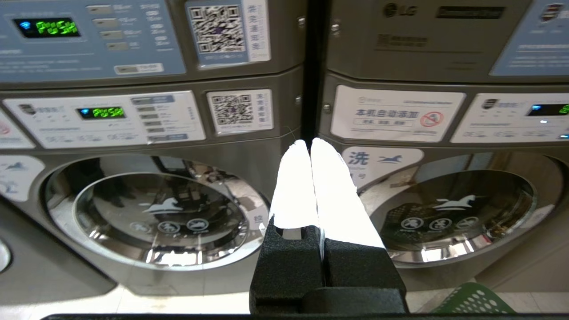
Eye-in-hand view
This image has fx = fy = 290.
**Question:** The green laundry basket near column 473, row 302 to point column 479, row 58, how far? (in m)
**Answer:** 0.85 m

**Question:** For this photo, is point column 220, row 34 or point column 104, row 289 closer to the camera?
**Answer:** point column 220, row 34

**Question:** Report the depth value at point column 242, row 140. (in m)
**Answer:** 0.53 m

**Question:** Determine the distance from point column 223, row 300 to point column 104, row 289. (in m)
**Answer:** 0.46 m

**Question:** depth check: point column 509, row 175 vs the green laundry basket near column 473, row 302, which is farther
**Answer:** the green laundry basket near column 473, row 302

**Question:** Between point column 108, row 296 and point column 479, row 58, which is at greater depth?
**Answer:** point column 108, row 296

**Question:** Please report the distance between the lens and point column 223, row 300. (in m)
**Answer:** 1.14 m

